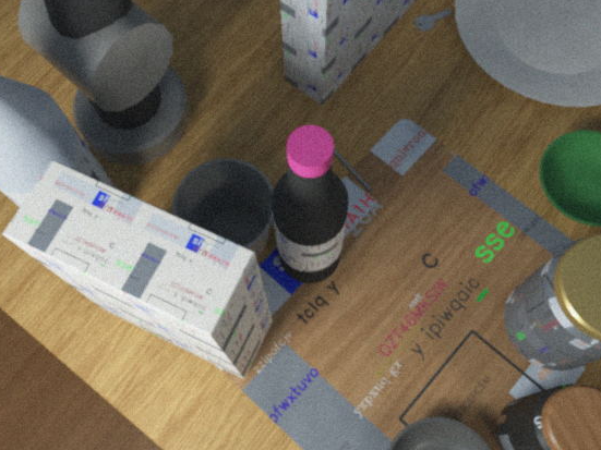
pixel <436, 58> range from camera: 0.707 meters
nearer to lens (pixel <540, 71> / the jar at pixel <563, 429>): The jar at pixel <563, 429>
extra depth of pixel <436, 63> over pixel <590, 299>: 0.232 meters
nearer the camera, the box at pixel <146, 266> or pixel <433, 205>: The box at pixel <146, 266>
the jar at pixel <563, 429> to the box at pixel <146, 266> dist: 0.305 meters
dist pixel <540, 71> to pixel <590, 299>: 0.314 meters
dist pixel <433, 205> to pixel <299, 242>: 0.196 meters
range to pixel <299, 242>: 0.508 meters
